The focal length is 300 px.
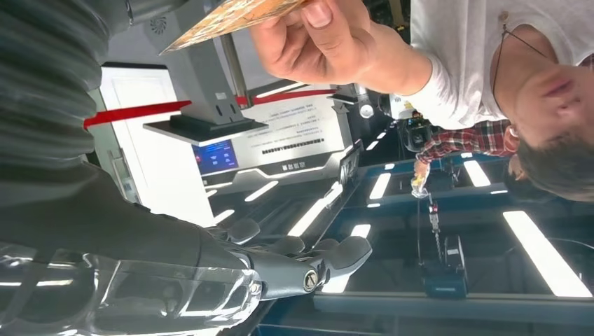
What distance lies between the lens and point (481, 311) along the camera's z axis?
6.521 ft

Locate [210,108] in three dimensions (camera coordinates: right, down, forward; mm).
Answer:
(-356, -265, 1250)

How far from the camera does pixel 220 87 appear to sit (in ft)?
4.396

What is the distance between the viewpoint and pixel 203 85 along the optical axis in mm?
1262

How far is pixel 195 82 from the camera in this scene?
1.255 m

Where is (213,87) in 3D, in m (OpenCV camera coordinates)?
(-0.358, -0.369, 1.310)

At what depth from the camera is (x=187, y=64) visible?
1260 millimetres

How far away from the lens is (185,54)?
1251 millimetres

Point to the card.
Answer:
(223,17)

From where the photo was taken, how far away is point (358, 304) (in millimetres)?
2288

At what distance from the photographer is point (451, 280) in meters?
2.001
